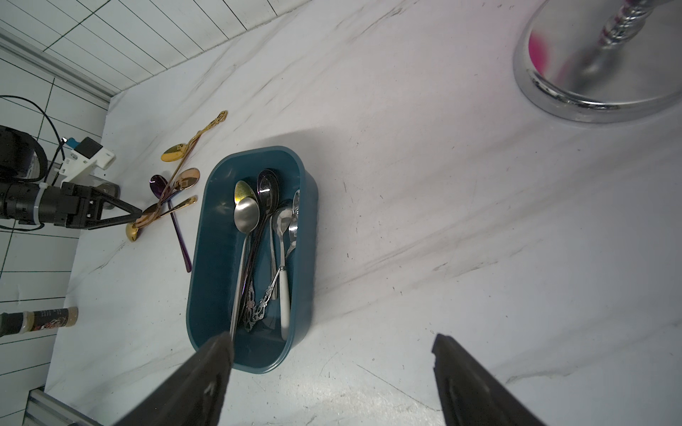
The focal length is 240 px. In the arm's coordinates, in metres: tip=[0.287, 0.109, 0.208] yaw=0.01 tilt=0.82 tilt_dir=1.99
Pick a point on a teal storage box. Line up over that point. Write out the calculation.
Teal storage box: pixel (211, 257)
Spot straight below the gripper: (400, 308)
Gap right in the picture: about -0.250 m
Gap up in the picture: about 0.056 m
Picture right, in the arm's axes = (cos(yaw), sin(yaw)) = (cos(0.01), sin(0.01)) = (1.000, 0.010)
Picture up, in the arm's axes = (-sin(yaw), cos(yaw)) = (-0.010, 1.000)
Move = gap right * picture right + gap up * picture up = -0.250 * (1.000, 0.010) + 0.056 * (-0.010, 1.000) = (-0.251, 0.053) m
New position = tip + move = (0.287, 0.109) + (-0.251, 0.053) = (0.036, 0.162) m
Distance to move = sqrt((-0.251)^2 + 0.053^2) = 0.257 m
Lined up already (within 0.02 m)? 0.257 >= 0.02, so no
